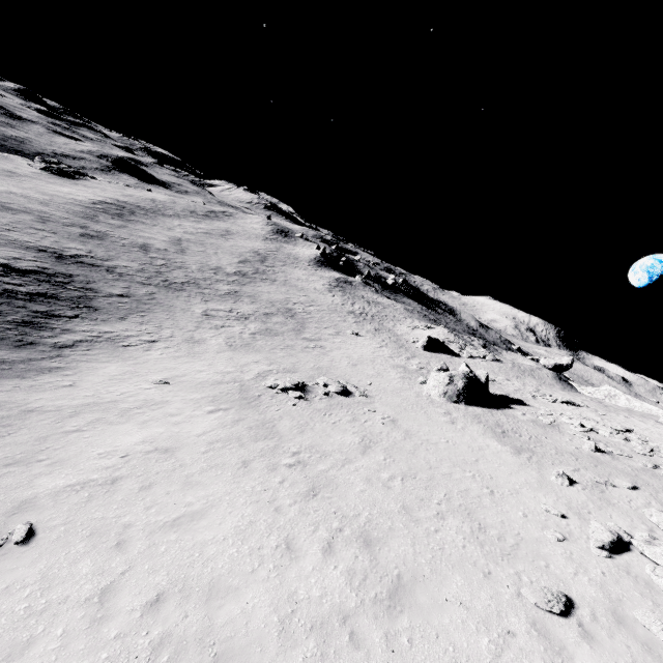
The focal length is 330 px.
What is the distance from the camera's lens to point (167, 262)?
2007 inches

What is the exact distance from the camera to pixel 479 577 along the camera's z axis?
346 inches

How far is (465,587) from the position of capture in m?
8.40

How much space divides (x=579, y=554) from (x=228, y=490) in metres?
11.1

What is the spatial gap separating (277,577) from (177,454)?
6634mm

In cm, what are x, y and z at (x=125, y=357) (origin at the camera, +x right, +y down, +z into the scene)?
(-1357, 174, 2188)

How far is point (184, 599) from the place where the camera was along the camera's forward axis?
7.30 m

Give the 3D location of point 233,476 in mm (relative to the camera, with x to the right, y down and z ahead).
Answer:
(-3502, 5170, 11859)

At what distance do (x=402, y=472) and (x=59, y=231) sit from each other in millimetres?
51910

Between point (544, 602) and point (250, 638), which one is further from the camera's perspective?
point (544, 602)

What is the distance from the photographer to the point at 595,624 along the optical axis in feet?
25.6

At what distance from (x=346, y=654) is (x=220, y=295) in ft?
145

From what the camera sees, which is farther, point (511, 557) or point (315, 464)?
point (315, 464)

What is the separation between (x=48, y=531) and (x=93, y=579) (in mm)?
2206

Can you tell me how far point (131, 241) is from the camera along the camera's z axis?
54.1 meters

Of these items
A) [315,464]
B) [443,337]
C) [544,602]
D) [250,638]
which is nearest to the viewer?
[250,638]

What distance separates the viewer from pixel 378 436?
1662 cm

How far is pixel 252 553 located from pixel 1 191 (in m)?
71.7

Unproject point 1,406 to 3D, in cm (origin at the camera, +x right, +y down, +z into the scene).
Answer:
(-1335, 304, 1341)

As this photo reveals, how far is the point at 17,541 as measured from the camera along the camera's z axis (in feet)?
26.3

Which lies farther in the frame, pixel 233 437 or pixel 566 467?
pixel 566 467

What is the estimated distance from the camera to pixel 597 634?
7.55 metres

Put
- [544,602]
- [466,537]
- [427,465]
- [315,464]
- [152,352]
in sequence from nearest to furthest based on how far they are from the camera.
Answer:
[544,602] → [466,537] → [315,464] → [427,465] → [152,352]
